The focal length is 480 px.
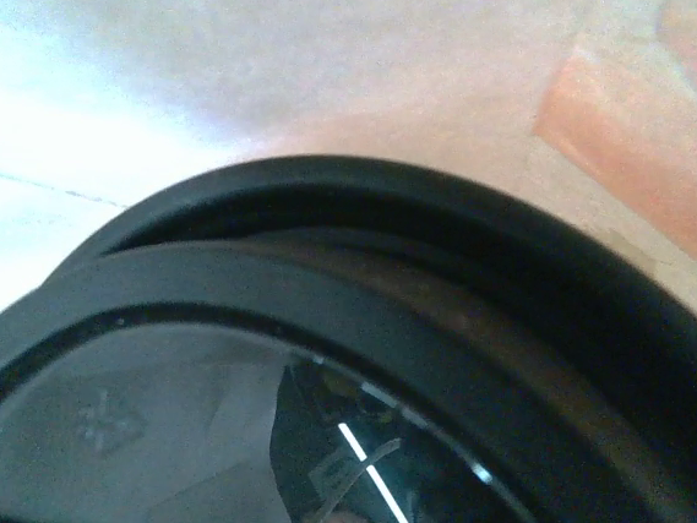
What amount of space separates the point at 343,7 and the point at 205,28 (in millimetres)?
69

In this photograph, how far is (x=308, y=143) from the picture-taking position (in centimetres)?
20.9

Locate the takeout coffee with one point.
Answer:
(311, 298)

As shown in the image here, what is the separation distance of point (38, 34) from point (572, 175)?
25.2 centimetres

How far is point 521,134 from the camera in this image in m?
0.23

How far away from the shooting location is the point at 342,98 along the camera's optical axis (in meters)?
0.22

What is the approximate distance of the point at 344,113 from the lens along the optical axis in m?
0.22

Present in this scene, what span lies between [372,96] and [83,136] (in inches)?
5.03

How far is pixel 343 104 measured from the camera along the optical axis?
21.9cm

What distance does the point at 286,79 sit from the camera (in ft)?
0.72

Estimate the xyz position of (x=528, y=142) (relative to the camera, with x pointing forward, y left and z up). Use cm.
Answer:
(22.5, -8.4, 5.6)

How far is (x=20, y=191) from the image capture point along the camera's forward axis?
0.19 meters

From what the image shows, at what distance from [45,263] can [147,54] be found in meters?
0.10

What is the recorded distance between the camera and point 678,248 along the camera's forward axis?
21.6 cm

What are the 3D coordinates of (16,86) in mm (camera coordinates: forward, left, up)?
(202, 144, 76)
